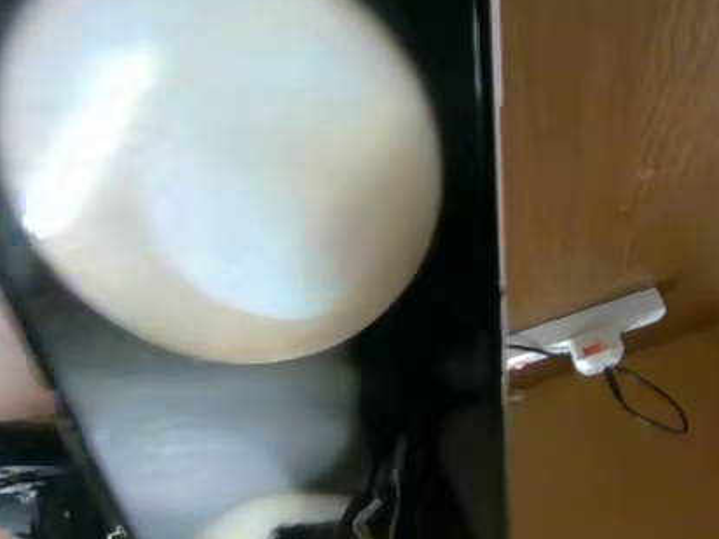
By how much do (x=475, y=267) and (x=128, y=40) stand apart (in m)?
0.055

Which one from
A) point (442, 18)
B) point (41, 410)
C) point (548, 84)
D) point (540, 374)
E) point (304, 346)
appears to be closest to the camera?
point (442, 18)

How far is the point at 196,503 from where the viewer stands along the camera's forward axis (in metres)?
0.106

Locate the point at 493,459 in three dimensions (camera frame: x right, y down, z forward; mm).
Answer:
(23, 32, 93)

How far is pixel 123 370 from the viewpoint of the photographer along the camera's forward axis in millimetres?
96

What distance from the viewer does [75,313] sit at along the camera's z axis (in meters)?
0.092

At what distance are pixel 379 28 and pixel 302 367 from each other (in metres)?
0.052

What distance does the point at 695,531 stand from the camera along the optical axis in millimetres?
798

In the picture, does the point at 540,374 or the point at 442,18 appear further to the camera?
the point at 540,374

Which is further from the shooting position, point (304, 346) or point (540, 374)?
point (540, 374)

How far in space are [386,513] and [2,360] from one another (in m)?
0.349

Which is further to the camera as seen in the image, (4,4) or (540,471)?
(540,471)

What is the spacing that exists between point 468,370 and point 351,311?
0.021 metres

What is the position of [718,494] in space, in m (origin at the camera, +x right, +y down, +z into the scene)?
(0.553, 0.347, 0.807)

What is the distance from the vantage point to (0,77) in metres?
0.078

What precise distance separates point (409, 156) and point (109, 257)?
0.152ft

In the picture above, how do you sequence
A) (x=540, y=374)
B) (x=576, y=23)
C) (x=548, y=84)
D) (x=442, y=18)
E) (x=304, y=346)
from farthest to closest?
1. (x=540, y=374)
2. (x=548, y=84)
3. (x=576, y=23)
4. (x=304, y=346)
5. (x=442, y=18)

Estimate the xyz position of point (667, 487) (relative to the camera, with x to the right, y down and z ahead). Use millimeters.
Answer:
(484, 343, 832)

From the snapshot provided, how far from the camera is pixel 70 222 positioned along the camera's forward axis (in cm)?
8.5

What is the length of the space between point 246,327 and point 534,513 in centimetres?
92.5

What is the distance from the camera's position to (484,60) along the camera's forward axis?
0.236ft

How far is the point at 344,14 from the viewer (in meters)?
0.071

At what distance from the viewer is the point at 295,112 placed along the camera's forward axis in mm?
76
